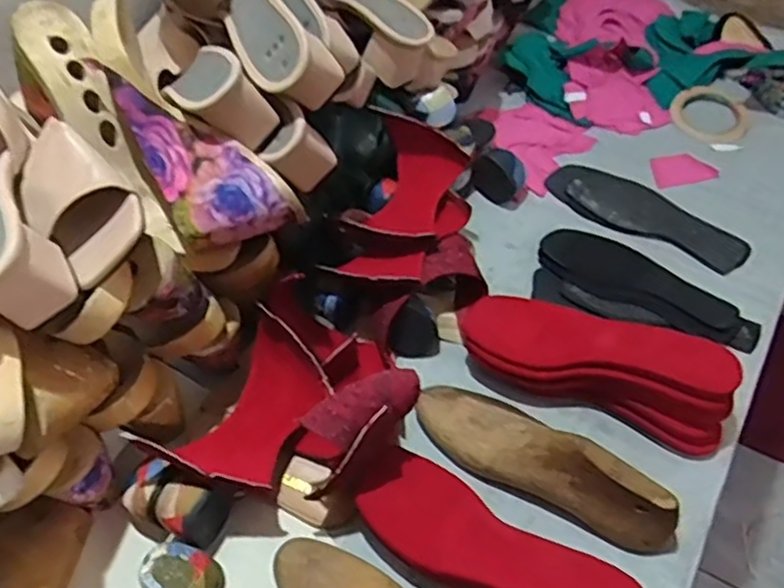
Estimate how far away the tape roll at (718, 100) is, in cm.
90.6
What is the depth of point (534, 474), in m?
0.540
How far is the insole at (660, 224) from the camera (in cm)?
79.8
